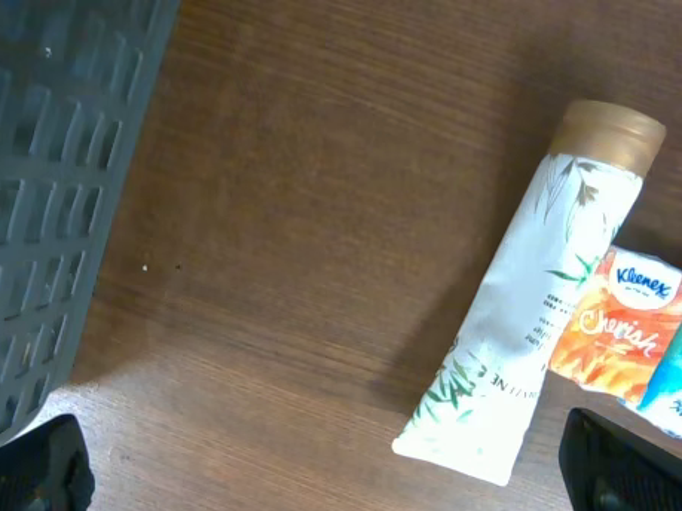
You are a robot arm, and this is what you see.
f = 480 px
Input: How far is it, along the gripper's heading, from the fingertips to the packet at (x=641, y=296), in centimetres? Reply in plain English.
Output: 15 cm or so.
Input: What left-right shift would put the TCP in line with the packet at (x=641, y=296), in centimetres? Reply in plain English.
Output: About 17 cm to the right.
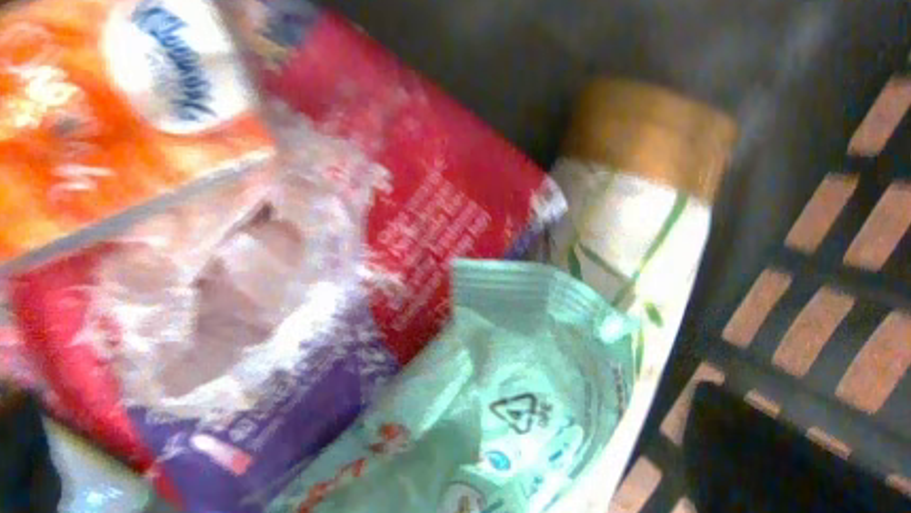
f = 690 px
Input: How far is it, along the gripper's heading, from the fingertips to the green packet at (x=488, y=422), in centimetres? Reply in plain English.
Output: 4 cm or so.
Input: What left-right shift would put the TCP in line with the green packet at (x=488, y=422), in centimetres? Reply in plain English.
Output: About 3 cm to the right.
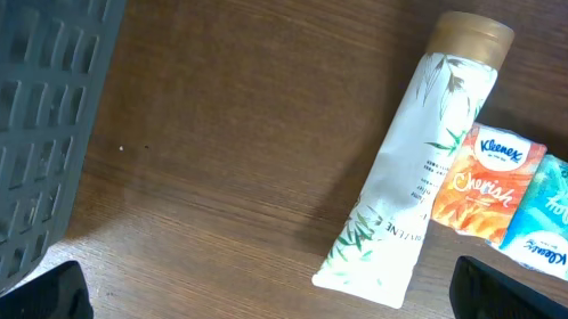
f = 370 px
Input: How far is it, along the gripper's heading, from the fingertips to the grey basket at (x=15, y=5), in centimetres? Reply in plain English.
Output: 11 cm or so.
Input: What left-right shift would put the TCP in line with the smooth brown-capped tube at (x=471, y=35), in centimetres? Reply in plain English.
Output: About 13 cm to the right.
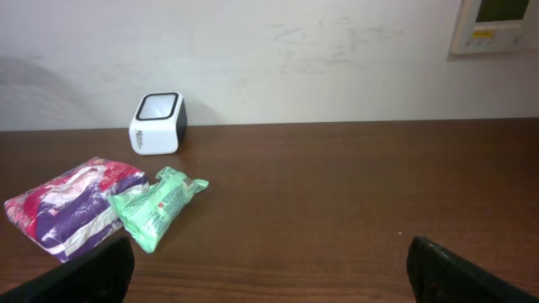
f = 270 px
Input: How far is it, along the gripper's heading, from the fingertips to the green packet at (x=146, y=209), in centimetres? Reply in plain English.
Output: 19 cm or so.
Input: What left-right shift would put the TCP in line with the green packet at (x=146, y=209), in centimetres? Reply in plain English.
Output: About 14 cm to the left.
